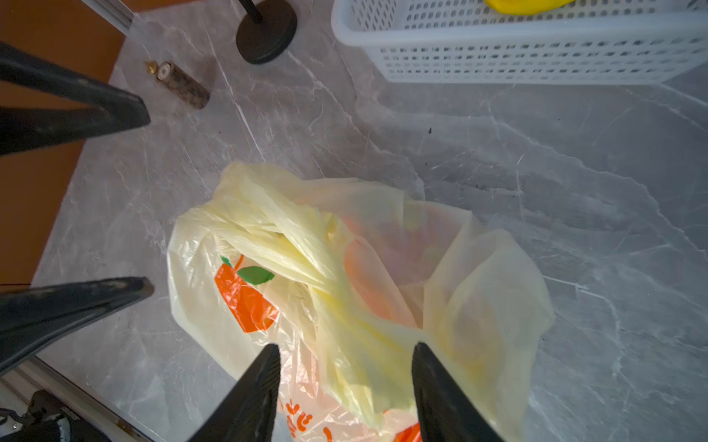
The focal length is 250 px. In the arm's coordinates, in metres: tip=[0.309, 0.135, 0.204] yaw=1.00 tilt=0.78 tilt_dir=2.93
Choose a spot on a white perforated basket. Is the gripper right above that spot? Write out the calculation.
White perforated basket: at (615, 49)
Spot straight below the gripper: (401, 307)
Offset right in the picture ≈ 0.189 m
Offset up in the picture ≈ 0.193 m
Picture right, in the arm's axes = (cos(yaw), sin(yaw)) = (cos(1.00), sin(1.00)) = (0.540, 0.841)
Picture up, in the arm's axes = (-sin(yaw), cos(yaw)) = (-0.841, 0.540)
Move = offset right * picture right + offset up * picture up = 0.189 * (0.540, 0.841) + 0.193 * (-0.841, 0.540) = (-0.060, 0.263) m
Goal = tip + move = (0.309, 0.135) + (-0.060, 0.263) = (0.249, 0.398) m
Length of the move = sqrt((-0.060)^2 + 0.263^2) = 0.270 m
Lined up (within 0.02 m)? 0.270 >= 0.02, so no
